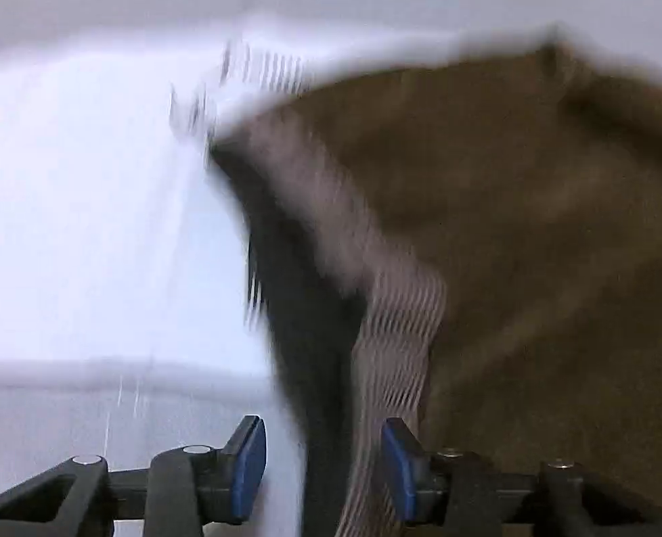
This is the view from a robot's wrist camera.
- foreground pick, the spot at (258, 244) vs the spot at (112, 389): the spot at (112, 389)
- the spot at (303, 53) rearward offset from the spot at (86, 394): 18cm
- the spot at (371, 126) depth: 31cm
- line length the spot at (102, 209) to the spot at (86, 475): 23cm
- the spot at (86, 475) vs the spot at (102, 209) closest: the spot at (86, 475)
